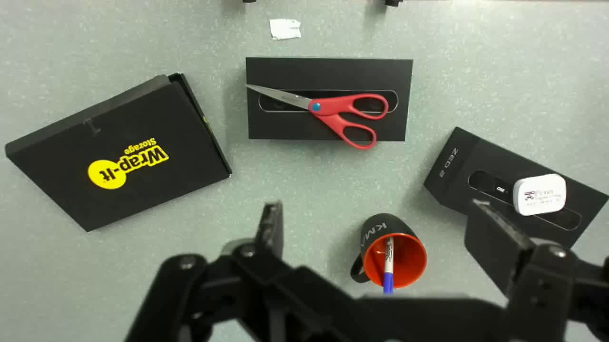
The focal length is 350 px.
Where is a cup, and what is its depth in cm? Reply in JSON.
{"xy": [383, 226], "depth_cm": 50.0}
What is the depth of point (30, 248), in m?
0.596
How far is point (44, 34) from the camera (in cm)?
48.1
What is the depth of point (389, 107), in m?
0.436
